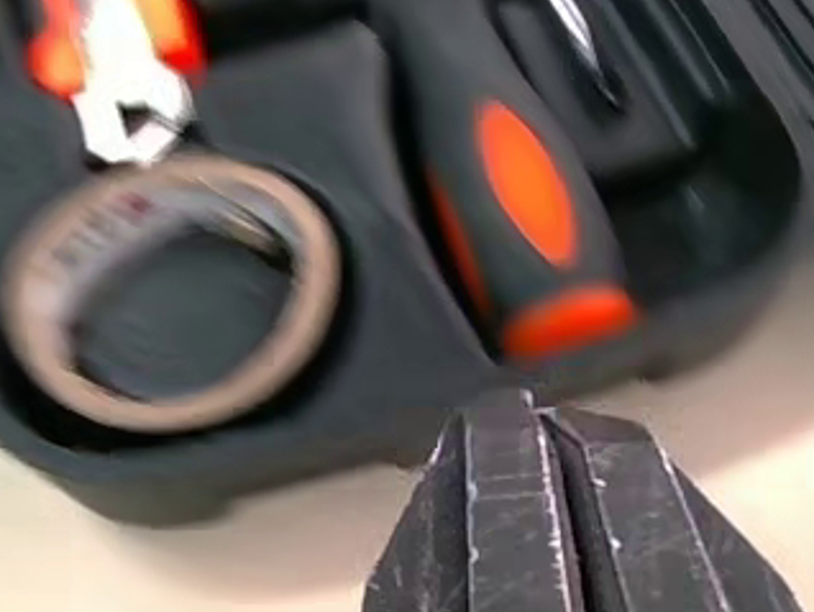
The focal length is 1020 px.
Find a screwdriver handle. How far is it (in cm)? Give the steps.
Pixel: (520, 216)
Edges: (429, 172), (555, 121)
Size in the image = √((555 − 429)² + (172 − 121)²) = 136 px
Actual size ≈ 2.3 cm
Distance = focal length × actual size ÷ size in the image = 1020 × 2.3 ÷ 136 = 17.2 cm
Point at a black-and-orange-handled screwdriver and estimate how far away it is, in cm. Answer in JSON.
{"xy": [111, 34], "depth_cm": 18.9}
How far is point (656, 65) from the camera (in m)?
0.189
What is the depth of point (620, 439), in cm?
8.4
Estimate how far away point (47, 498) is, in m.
0.172
